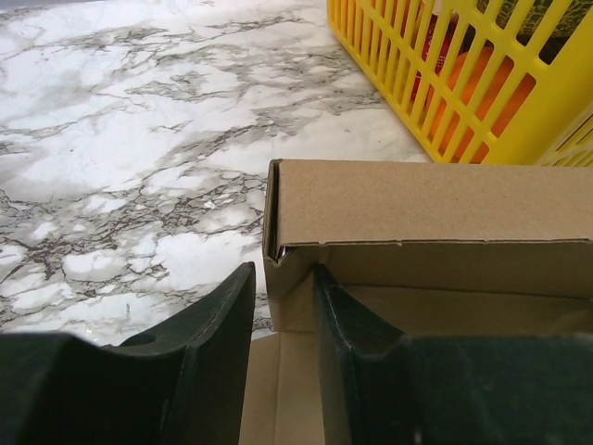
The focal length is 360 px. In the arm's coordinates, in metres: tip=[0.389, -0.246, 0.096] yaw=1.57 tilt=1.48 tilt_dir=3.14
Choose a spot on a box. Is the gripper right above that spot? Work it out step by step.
Box: pixel (449, 249)
Going straight down, the gripper lands at: (283, 272)
Offset right in the image: about 0.058 m
Offset up in the image: about -0.004 m
Image right, in the arm's axes = (cos(yaw), sin(yaw)) = (cos(1.57), sin(1.57)) = (0.001, 1.000)
Image up, in the arm's axes = (-sin(yaw), cos(yaw)) = (-1.000, 0.001)
Move = offset right * image right + offset up * image up = 0.058 * (0.001, 1.000) + (-0.004) * (-1.000, 0.001) = (0.004, 0.058) m
Target = tip + move = (0.389, -0.246) + (0.004, 0.058) = (0.393, -0.188) m
Length of the move = sqrt(0.004^2 + 0.058^2) = 0.058 m
Lined up (within 0.02 m)? 0.058 >= 0.02, so no
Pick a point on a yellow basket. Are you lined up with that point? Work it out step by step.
Yellow basket: pixel (497, 106)
Going straight down, the gripper lands at: (283, 272)
Offset right in the image: about 0.112 m
Offset up in the image: about 0.093 m
Image right, in the arm's axes = (cos(yaw), sin(yaw)) = (cos(1.57), sin(1.57)) = (0.001, 1.000)
Image up, in the arm's axes = (-sin(yaw), cos(yaw)) = (-1.000, 0.001)
Move = offset right * image right + offset up * image up = 0.112 * (0.001, 1.000) + 0.093 * (-1.000, 0.001) = (-0.093, 0.112) m
Target = tip + move = (0.389, -0.246) + (-0.093, 0.112) = (0.296, -0.134) m
Length of the move = sqrt((-0.093)^2 + 0.112^2) = 0.146 m
Lined up (within 0.02 m)? 0.146 >= 0.02, so no
